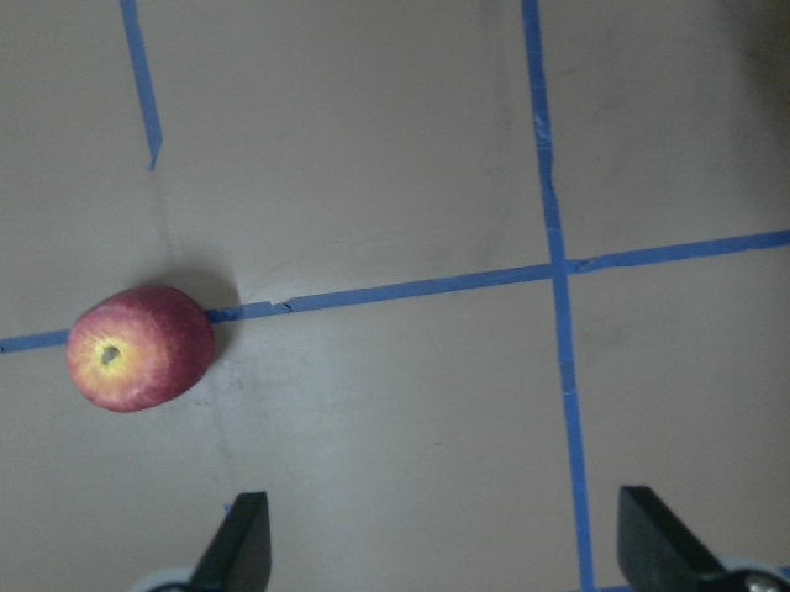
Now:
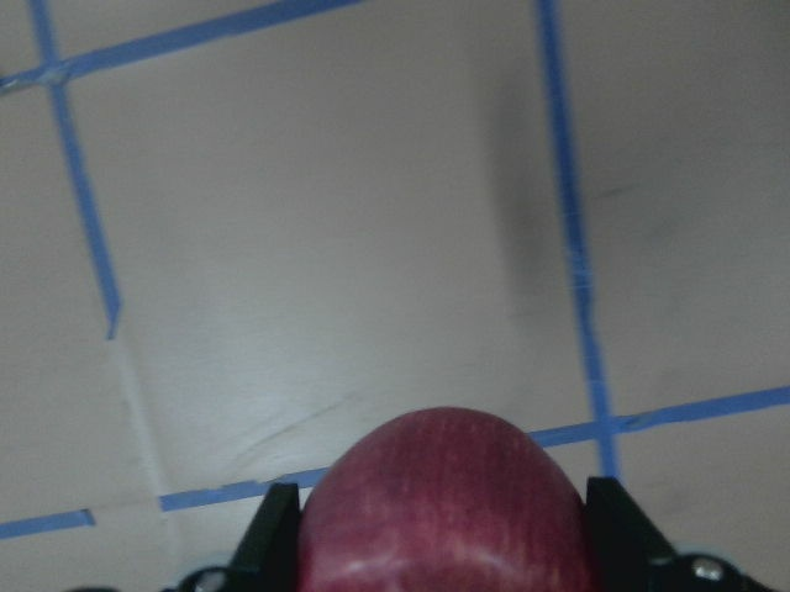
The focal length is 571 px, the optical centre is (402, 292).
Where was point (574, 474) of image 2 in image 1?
[535, 307]
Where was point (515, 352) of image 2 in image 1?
[489, 200]
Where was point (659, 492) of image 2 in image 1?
[599, 326]
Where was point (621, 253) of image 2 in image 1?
[578, 121]
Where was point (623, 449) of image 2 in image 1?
[575, 288]
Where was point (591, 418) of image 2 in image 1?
[550, 260]
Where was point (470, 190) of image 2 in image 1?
[461, 62]
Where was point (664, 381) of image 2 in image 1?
[607, 231]
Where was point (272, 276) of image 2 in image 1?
[294, 126]
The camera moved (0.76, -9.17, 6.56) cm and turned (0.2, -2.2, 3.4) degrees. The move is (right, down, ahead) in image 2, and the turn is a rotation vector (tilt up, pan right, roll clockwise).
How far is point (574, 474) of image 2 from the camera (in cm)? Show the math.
In image 1: (535, 307)
Lens distortion: small
Corrected for the turn = (535, 307) rotated by (-0.2, 2.2, -3.4) degrees = (559, 301)
Disparity in y = 301 - 474 = -173 px
Pixels from centre = 301 - 292 = 9 px
Depth = (focal length · move down - pixels from centre · move ahead) / disparity = (571 · (-9.17) - 9 · 6.56) / (-173) = (-5236.07 - 59.04) / (-173) = -5295.11 / (-173) = 30.6 cm
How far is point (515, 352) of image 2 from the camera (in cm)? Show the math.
In image 1: (489, 200)
Lens distortion: small
Corrected for the turn = (489, 200) rotated by (-0.2, 2.2, -3.4) degrees = (506, 196)
Disparity in y = 196 - 352 = -156 px
Pixels from centre = 196 - 292 = -96 px
Depth = (focal length · move down - pixels from centre · move ahead) / disparity = (571 · (-9.17) - (-96) · 6.56) / (-156) = (-5236.07 - (-629.76)) / (-156) = -4606.31 / (-156) = 29.5 cm
